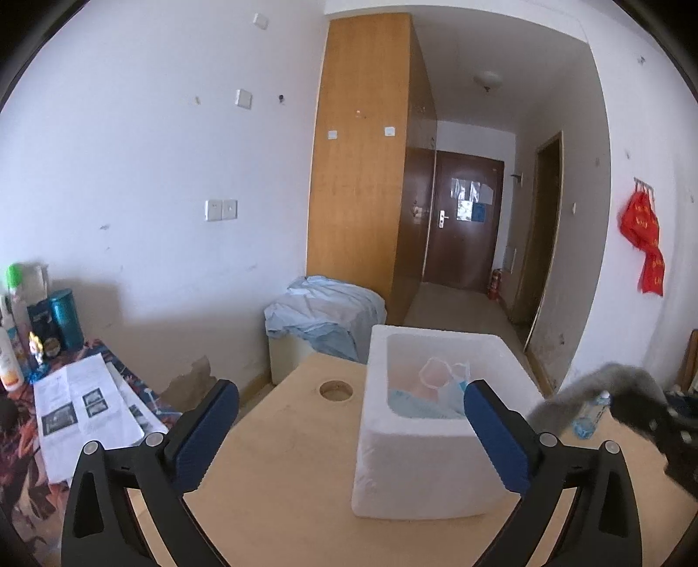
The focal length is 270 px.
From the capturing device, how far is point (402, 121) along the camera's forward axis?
1.271m

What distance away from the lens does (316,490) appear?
260mm

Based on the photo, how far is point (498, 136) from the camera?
9.520 feet

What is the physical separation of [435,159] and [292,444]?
4.022 meters

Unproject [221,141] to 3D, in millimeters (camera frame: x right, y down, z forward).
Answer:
(-523, -663, 855)

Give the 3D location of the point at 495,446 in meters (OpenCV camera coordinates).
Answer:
(0.051, 0.050, 0.075)

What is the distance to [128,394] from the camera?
33.6cm

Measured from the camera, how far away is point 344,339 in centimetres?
125.7

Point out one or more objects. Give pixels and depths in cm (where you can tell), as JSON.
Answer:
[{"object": "light wooden table", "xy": [284, 479], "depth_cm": 26.9}, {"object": "covered cabinet", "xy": [327, 322], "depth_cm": 126.4}, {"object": "white foam box", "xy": [436, 471], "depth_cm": 17.5}, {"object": "side table", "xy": [20, 454]}]

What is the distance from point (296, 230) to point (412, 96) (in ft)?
3.821

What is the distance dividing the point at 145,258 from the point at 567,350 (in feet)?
7.308

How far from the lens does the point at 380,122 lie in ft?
4.304

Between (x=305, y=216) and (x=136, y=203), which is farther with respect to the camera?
(x=305, y=216)

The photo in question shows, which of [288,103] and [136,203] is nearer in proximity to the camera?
[136,203]

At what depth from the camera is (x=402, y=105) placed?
1.233 m

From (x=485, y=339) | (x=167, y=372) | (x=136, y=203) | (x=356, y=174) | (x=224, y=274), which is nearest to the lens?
(x=485, y=339)

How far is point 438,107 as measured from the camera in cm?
264.6

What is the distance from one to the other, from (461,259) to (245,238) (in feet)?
10.871
